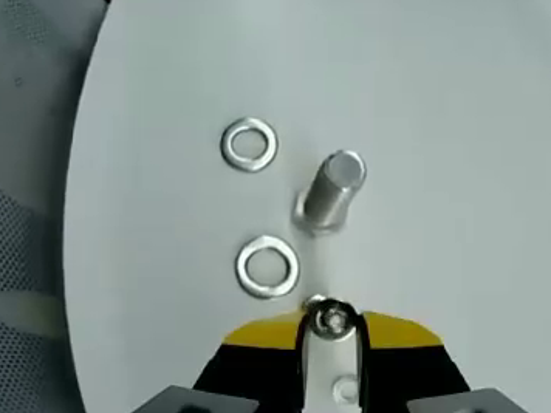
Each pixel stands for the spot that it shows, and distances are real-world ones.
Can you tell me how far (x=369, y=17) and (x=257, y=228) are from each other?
0.211 meters

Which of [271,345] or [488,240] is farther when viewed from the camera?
[488,240]

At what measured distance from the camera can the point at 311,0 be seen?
252 millimetres

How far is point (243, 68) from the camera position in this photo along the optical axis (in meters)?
0.224

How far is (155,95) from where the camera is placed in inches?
8.44

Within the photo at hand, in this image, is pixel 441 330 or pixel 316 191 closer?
pixel 316 191

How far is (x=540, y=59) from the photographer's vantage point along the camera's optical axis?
0.850 feet

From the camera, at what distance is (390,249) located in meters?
0.190

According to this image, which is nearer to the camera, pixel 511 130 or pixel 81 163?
pixel 81 163

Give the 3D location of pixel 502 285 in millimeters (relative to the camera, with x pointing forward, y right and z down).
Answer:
(185, 155, 60)

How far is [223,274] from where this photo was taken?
182mm

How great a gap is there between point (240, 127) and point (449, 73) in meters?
0.184

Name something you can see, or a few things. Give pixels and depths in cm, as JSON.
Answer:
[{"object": "small metal washer", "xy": [330, 319], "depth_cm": 12.6}, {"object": "short metal threaded stud", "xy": [330, 191], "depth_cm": 13.5}, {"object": "white table", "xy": [451, 47], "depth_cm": 24.7}]

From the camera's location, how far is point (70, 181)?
7.61 inches

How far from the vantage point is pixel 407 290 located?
183mm

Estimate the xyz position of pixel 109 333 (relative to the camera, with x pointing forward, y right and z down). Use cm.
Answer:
(16.8, -10.1, 7.7)

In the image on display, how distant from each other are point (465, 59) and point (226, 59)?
0.214m

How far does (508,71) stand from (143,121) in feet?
1.089
